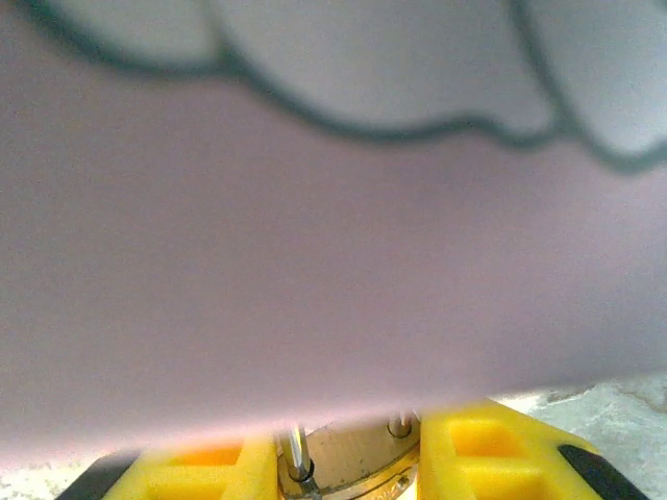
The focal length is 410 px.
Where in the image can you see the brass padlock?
(343, 472)

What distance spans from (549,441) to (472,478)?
1.6cm

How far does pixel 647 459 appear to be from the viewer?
0.522 ft

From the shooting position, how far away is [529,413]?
13.0 cm

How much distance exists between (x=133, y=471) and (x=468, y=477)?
0.157 ft

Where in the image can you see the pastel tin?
(314, 261)

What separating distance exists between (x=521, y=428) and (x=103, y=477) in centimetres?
6.4

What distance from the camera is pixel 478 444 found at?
0.069 metres

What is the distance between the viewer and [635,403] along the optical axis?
0.498 feet

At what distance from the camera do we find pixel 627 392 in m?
0.149

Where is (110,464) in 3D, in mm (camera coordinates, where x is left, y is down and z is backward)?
(33, 32, -61)

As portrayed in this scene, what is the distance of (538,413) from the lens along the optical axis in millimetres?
132

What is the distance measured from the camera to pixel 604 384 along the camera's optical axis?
0.143 m

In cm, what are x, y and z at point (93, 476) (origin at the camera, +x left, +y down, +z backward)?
(3.4, 3.2, -5.8)

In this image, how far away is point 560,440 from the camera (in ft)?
0.210
